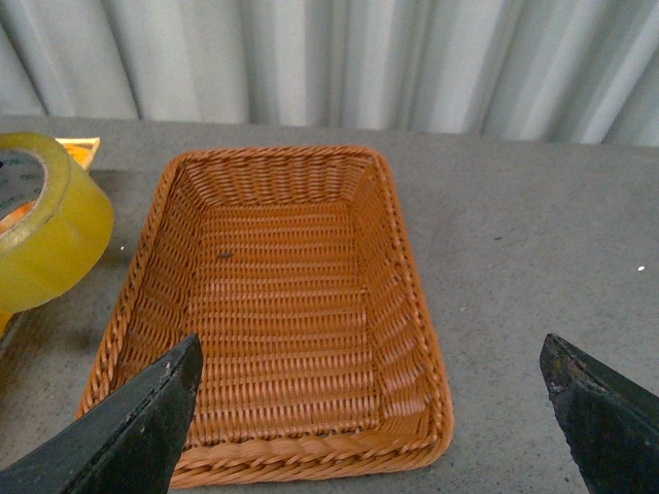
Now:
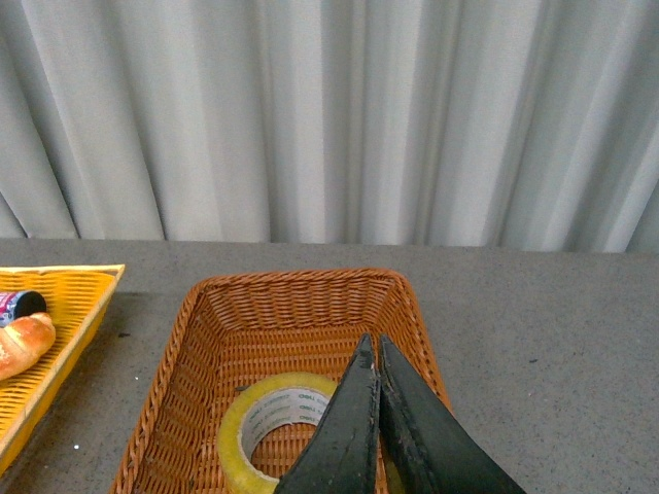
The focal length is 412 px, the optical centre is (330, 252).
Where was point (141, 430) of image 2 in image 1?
[131, 284]
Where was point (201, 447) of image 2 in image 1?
[187, 304]
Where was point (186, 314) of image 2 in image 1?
[166, 185]
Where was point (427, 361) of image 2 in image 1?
[398, 230]
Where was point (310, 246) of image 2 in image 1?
[290, 128]
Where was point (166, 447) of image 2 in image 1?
[154, 300]
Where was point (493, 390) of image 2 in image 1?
[458, 262]
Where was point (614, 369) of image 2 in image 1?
[569, 247]
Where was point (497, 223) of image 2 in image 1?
[480, 110]
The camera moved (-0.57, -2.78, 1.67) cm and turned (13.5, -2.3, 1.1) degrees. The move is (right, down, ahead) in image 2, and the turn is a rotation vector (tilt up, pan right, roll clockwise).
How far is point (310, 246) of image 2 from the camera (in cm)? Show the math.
In image 1: (290, 128)
Lens distortion: small
With the camera's turn undone = (290, 128) rotated by (-13.5, 2.3, -1.1) degrees = (307, 229)
Parallax in y = 229 - 246 = -17 px
Pixels from centre = 229 - 252 = -23 px
Depth = (focal length × move down - pixels from centre × move ahead) / parallax = (412 × (-2.78) - (-23) × 1.67) / (-17) = (-1145.36 - (-38.41)) / (-17) = -1106.95 / (-17) = 65.1 cm
